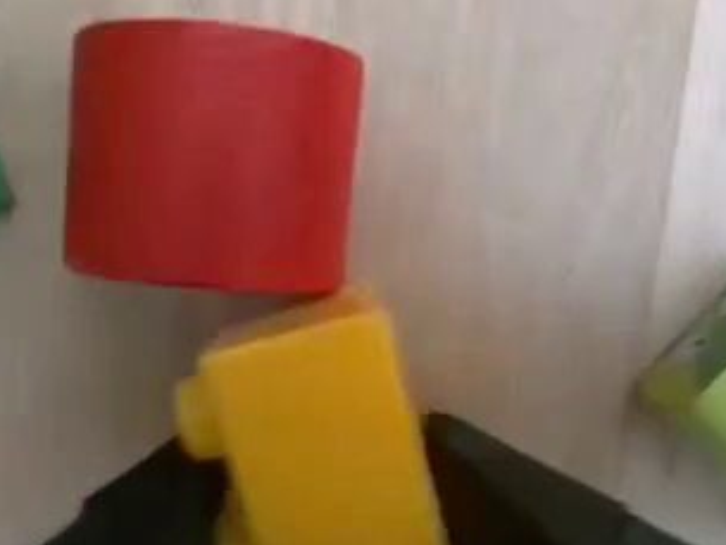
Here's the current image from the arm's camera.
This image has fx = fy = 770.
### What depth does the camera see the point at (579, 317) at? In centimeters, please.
Estimated at 10.9 cm.

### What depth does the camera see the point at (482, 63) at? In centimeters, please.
Estimated at 10.6 cm.

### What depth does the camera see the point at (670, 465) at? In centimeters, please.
Estimated at 11.1 cm.

